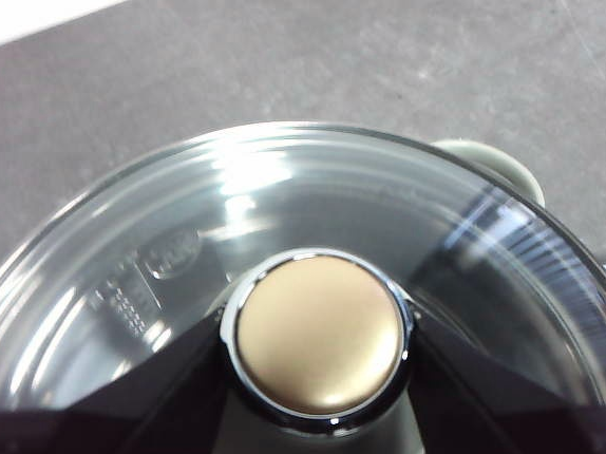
### If you measured straight from the surface at (x=297, y=310) to the surface at (x=595, y=262) with a ruler, what would you get? In mm, please.
117

### Judging by depth only, is the surface at (x=297, y=310) nearer to the viewer than the surface at (x=54, y=80)? True or false?
True

### How far is the surface at (x=54, y=80) away from the surface at (x=385, y=144)? In mm, please.
390

### Is the gap between the camera and the surface at (x=595, y=262) smaller than 80 millimetres? True or false?
False

